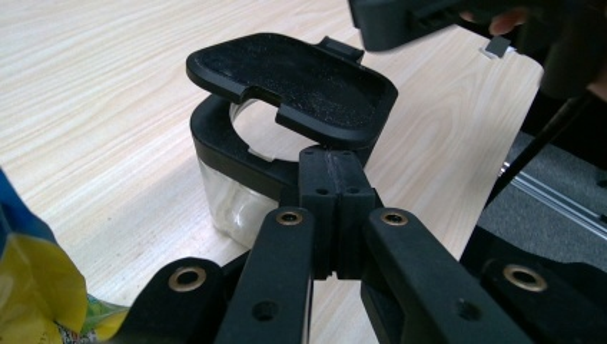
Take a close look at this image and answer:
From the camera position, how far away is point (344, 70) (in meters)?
0.145

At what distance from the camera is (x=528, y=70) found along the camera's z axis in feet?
1.143

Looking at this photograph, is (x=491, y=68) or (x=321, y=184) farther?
(x=491, y=68)

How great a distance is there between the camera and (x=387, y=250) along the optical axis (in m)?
0.064

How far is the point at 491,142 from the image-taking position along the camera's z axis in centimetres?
26.9

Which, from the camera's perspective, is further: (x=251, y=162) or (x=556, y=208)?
(x=556, y=208)

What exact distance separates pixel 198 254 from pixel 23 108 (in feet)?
0.587

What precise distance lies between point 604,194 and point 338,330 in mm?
1304

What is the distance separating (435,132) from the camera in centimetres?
26.7

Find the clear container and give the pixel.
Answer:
[236, 194]

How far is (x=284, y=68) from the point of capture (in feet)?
0.450

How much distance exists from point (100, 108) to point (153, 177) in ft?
0.269

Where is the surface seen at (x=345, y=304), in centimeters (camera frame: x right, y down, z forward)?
(2.3, 7.4, 17.2)

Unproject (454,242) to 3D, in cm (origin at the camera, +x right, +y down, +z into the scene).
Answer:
(9.9, 4.7, 20.4)

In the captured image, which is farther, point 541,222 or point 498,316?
point 541,222

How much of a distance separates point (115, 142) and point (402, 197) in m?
0.207

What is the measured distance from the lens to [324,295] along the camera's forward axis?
173mm

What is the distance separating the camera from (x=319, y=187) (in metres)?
0.083
